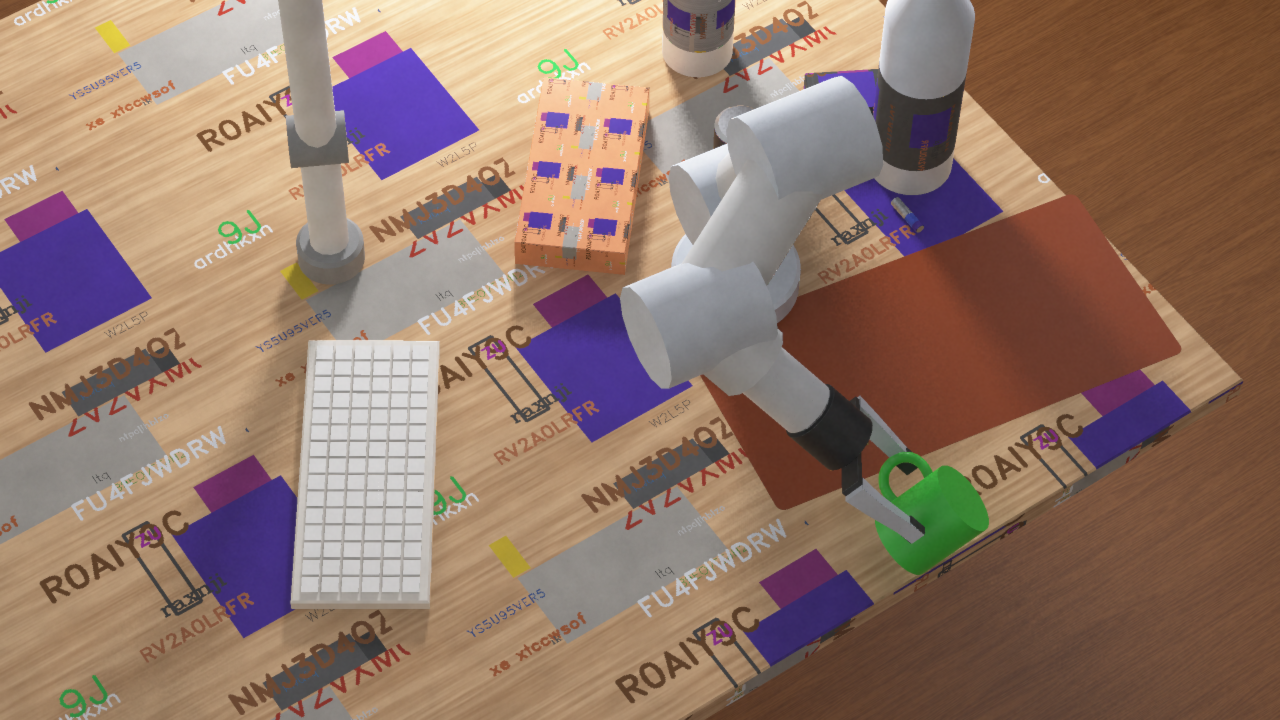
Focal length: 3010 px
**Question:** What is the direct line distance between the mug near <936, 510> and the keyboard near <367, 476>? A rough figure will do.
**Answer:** They're about 0.6 meters apart.

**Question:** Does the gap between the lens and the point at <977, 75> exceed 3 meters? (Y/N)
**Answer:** Y.

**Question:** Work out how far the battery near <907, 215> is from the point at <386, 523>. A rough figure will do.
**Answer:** Best guess: 0.6 meters.

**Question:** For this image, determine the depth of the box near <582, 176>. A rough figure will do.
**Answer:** Depth: 3.1 meters.

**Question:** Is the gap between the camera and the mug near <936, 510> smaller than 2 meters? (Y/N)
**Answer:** N.

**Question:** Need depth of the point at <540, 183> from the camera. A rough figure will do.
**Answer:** 3.1 meters from the camera.

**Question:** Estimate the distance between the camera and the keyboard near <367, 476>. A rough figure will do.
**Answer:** Looks like 2.9 meters.

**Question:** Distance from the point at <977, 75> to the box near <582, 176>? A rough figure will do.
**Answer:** Around 1.3 meters.

